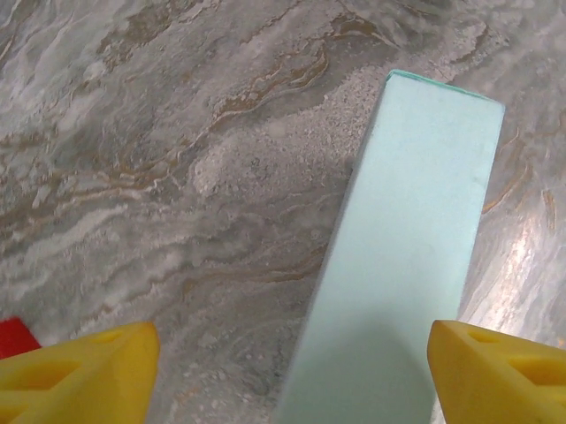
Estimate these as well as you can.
fingertip-to-red block @ 16,339 distance: 19.2 cm
